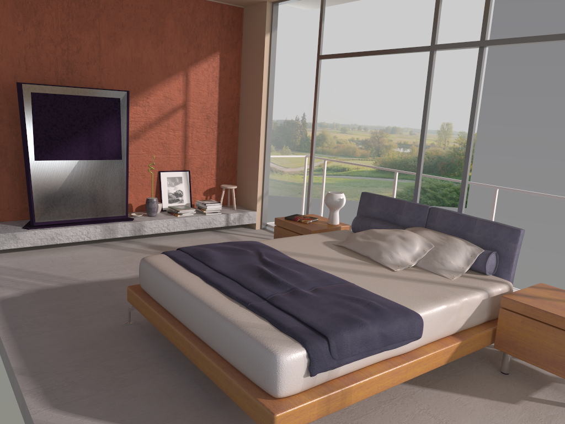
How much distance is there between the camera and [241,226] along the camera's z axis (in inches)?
289

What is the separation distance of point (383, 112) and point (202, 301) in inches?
851

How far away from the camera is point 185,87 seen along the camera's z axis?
6725 millimetres

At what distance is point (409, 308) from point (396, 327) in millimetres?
273

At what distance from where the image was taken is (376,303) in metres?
2.96

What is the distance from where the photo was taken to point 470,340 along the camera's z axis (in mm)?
3267

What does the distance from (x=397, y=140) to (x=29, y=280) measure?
820 inches

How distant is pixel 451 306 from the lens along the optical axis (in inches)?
124

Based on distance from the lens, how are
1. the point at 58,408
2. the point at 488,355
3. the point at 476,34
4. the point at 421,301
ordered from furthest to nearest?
1. the point at 476,34
2. the point at 488,355
3. the point at 421,301
4. the point at 58,408

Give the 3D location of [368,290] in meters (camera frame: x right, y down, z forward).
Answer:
(0.58, 0.53, 3.28)

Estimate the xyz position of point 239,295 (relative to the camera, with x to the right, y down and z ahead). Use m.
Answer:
(-0.26, 0.51, 2.99)

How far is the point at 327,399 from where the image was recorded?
250cm

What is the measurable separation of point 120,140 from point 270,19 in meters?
2.62

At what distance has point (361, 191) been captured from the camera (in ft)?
78.8

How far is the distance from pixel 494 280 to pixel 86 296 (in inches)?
134

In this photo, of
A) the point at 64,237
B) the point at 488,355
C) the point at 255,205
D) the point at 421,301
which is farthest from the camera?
the point at 255,205

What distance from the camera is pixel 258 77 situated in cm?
686

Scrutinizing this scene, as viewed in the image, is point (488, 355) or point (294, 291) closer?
point (294, 291)

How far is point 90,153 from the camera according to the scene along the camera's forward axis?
18.8ft

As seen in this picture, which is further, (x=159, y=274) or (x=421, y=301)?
(x=159, y=274)

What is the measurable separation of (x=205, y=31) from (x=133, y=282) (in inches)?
148

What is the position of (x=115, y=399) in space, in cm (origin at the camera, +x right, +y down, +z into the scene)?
(-98, 110, 286)
